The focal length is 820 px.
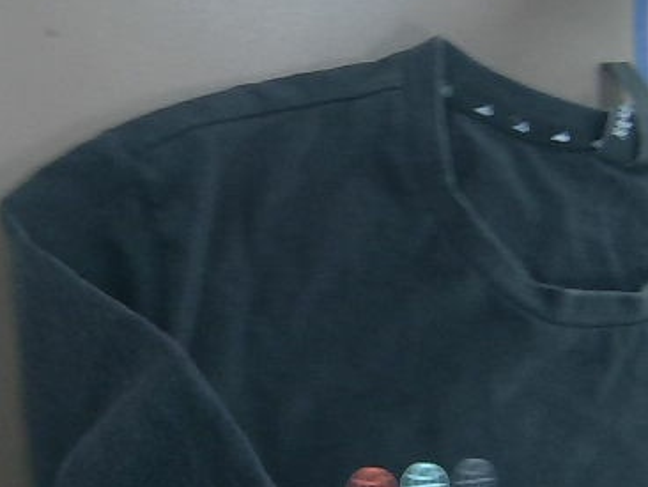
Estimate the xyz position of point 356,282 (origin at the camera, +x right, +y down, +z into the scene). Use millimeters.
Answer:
(13, 15, 321)

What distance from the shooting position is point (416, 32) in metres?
0.35

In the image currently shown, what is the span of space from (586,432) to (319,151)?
6.60 inches

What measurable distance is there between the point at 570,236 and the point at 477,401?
0.294 feet

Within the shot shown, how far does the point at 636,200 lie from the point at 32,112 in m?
0.27

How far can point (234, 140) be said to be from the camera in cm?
30.4

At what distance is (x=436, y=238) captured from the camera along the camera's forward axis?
0.34 m

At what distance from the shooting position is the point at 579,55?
390 millimetres

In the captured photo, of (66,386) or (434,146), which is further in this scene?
(434,146)

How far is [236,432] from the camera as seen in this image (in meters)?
0.21

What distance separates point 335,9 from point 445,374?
0.506 ft

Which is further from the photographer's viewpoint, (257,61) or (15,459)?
(257,61)

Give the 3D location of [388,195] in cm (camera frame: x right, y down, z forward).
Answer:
(2.6, -1.9, 33.1)

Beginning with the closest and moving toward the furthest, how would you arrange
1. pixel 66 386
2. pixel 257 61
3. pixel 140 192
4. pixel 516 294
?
pixel 66 386
pixel 140 192
pixel 257 61
pixel 516 294

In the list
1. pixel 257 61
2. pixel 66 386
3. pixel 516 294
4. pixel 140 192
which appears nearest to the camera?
pixel 66 386

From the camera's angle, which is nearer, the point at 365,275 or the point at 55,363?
the point at 55,363

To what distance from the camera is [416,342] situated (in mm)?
328

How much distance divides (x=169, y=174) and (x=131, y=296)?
0.04 m

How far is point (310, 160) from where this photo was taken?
318 millimetres

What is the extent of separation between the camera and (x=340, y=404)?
12.20 inches

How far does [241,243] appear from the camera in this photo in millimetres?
303

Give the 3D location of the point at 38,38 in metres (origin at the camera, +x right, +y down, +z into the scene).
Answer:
(-0.099, -0.071, 0.282)

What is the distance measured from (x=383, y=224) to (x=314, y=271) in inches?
1.44
